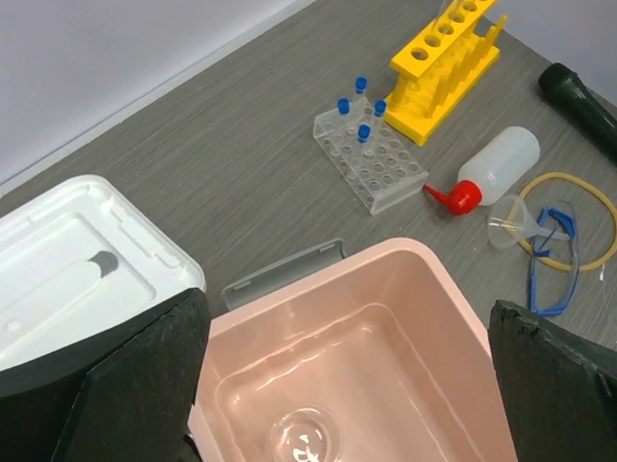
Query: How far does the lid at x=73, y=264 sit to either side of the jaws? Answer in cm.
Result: 26.8 cm to the left
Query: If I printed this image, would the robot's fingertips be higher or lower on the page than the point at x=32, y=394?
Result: higher
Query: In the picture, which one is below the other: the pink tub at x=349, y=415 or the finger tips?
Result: the pink tub at x=349, y=415
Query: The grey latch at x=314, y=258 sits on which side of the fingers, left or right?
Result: left
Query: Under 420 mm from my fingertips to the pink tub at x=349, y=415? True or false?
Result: true
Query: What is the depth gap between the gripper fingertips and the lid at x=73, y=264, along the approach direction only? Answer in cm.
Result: approx. 19.5 cm
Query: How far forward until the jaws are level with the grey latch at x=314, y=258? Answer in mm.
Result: approx. 155 mm
